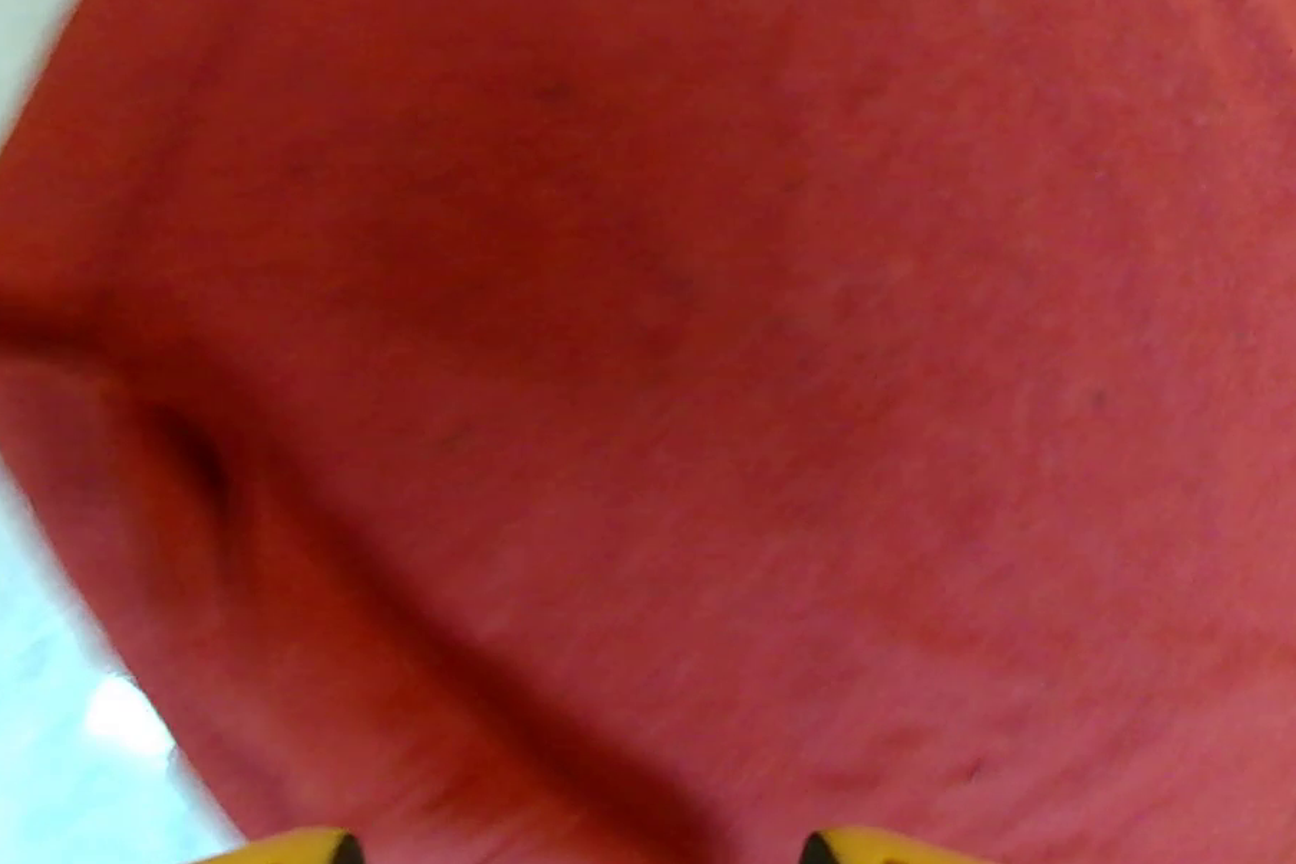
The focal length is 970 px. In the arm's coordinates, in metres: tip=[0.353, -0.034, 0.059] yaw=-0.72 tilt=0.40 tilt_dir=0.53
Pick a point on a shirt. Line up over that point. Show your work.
Shirt: pixel (715, 184)
Going straight down, the gripper lands at: (460, 643)
Gap right in the image ~ 0.039 m
Gap up in the image ~ 0.070 m
Image right, in the arm's axes = (cos(yaw), sin(yaw)) = (cos(-0.72), sin(-0.72)) = (0.752, -0.659)
Image up, in the arm's axes = (-sin(yaw), cos(yaw)) = (0.659, 0.752)
Move = gap right * image right + gap up * image up = 0.039 * (0.752, -0.659) + 0.070 * (0.659, 0.752) = (0.075, 0.027) m
Goal = tip + move = (0.353, -0.034) + (0.075, 0.027) = (0.428, -0.007) m
Distance to move = sqrt(0.075**2 + 0.027**2) = 0.080 m
Lined up to begin with (within 0.02 m)? 0.080 >= 0.02, so no
